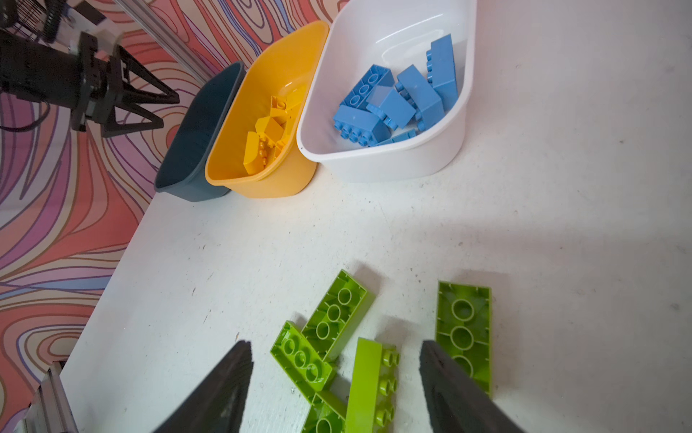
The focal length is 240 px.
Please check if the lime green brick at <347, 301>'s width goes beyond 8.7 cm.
no

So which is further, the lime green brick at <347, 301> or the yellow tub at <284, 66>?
the yellow tub

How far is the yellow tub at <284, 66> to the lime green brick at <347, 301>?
38.0 cm

